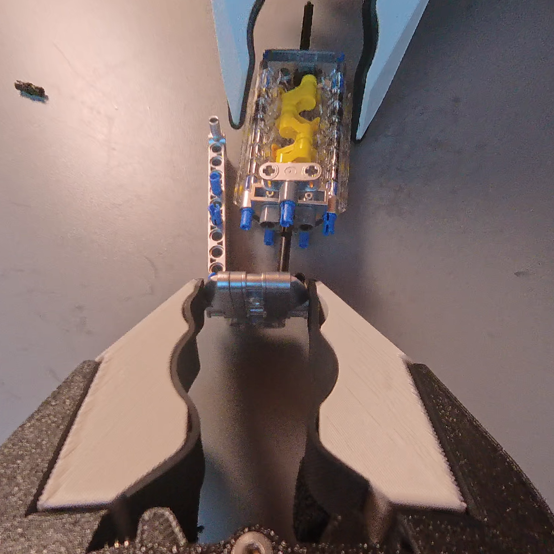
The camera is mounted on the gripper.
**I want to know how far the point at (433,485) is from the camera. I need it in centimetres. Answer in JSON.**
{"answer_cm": 6.2}

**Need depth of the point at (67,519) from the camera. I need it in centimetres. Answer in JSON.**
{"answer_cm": 5.3}

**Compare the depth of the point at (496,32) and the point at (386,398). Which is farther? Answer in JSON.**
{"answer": "point at (496,32)"}

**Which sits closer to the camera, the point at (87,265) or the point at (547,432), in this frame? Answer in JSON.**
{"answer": "point at (547,432)"}

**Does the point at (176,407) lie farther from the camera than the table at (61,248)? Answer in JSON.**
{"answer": false}

